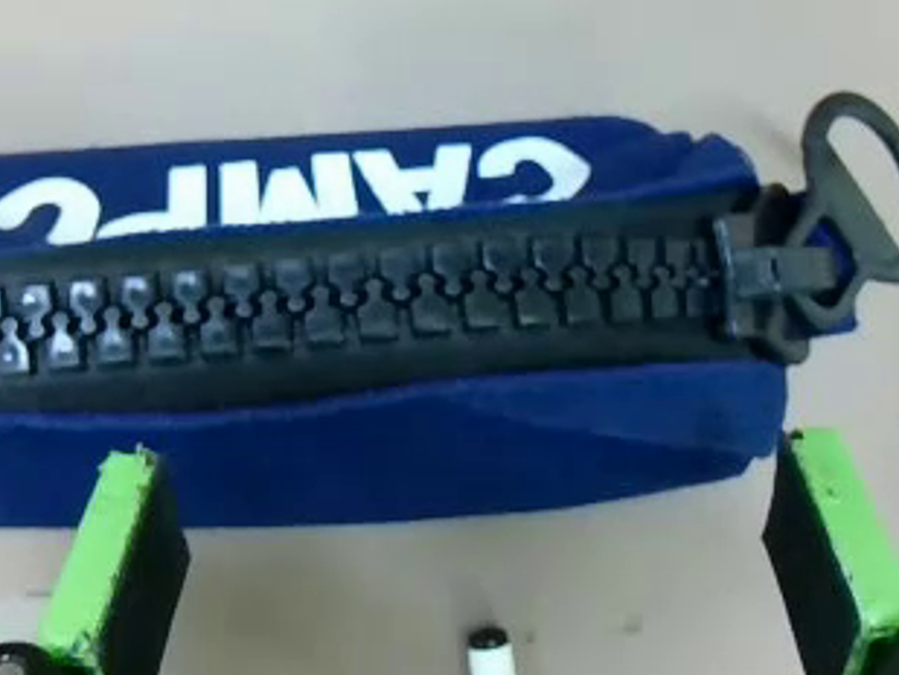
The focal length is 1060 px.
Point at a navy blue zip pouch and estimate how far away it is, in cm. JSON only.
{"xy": [472, 321], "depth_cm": 18.5}
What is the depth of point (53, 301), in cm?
18.0
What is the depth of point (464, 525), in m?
0.243
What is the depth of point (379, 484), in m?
0.209
